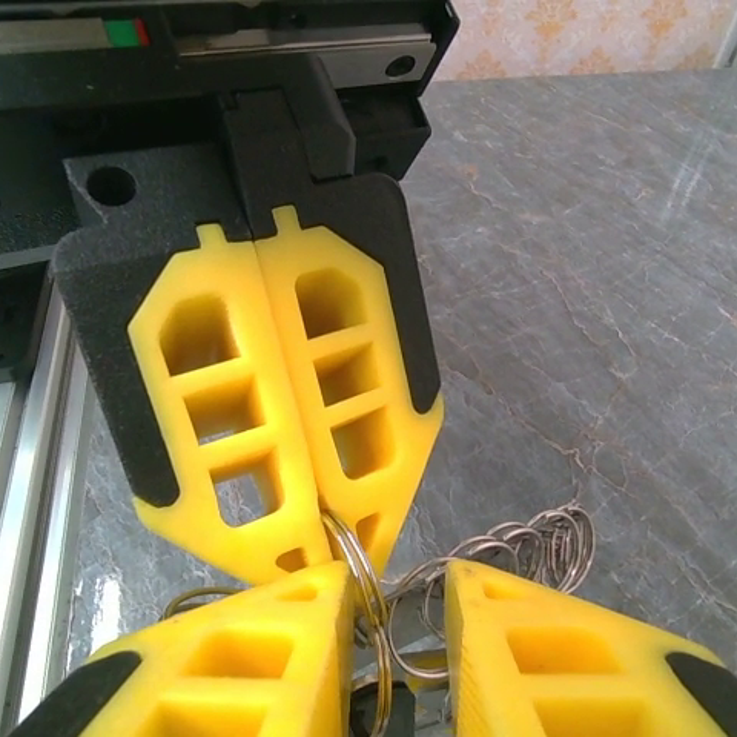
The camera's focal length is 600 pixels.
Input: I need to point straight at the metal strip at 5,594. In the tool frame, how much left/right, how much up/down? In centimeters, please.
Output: left by 16.8, then down by 12.5
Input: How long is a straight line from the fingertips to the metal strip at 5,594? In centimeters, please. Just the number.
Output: 23.9
